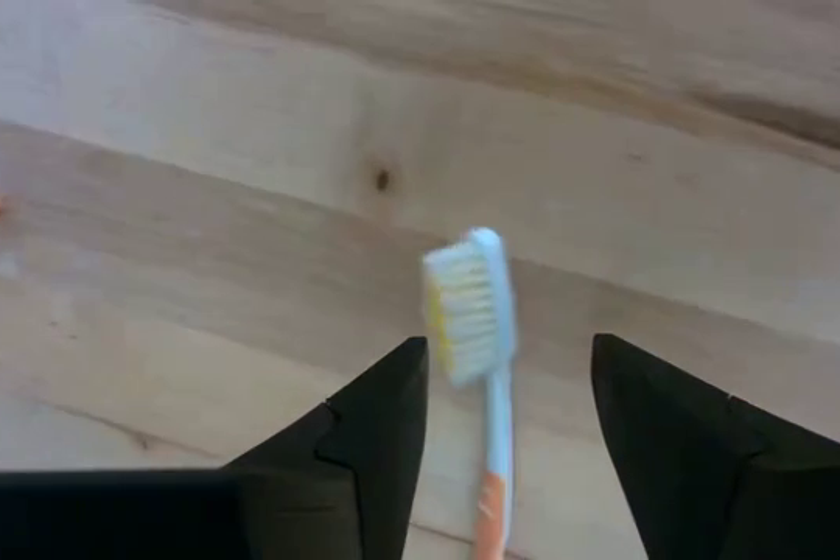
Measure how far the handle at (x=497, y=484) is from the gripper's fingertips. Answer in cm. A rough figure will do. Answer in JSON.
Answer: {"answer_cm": 4}
